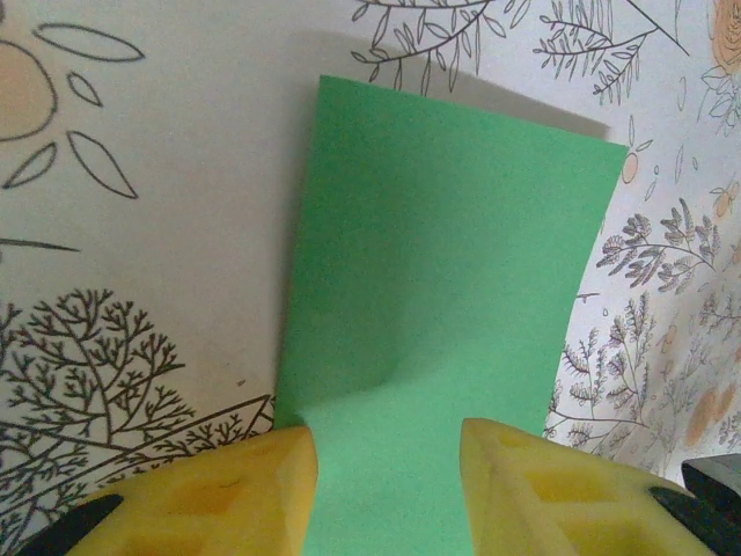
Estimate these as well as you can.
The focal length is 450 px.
Looking down the gripper's axis, the fingertips are behind the thin bright green paper sheet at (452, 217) by 2.2 cm.
The lateral move that lines the hand up with the thin bright green paper sheet is 1.5 cm to the right.
